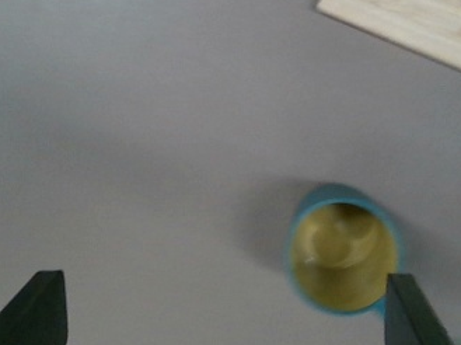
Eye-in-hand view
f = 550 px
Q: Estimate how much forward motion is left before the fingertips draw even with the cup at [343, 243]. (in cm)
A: Close to 30.3 cm.
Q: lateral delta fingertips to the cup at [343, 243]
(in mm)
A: I'd say 84 mm right.
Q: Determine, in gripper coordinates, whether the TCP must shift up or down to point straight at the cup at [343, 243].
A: Move down.
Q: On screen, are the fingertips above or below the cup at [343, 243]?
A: In the image, the fingertips are below the cup at [343, 243].
